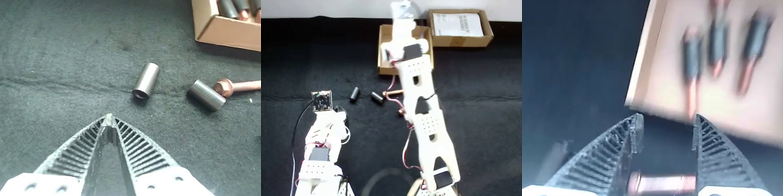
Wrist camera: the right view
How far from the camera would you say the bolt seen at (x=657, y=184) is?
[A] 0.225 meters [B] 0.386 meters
[A] 0.225 meters
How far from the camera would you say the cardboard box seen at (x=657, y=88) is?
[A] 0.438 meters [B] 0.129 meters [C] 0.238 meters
[C] 0.238 meters
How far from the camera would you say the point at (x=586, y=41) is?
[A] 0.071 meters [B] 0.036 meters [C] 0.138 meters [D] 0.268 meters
[D] 0.268 meters
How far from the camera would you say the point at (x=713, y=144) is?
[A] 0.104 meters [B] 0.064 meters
[A] 0.104 meters
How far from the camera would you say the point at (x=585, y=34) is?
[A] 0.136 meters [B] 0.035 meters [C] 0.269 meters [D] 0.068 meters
[C] 0.269 meters
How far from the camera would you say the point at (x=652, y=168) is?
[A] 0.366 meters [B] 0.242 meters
[B] 0.242 meters
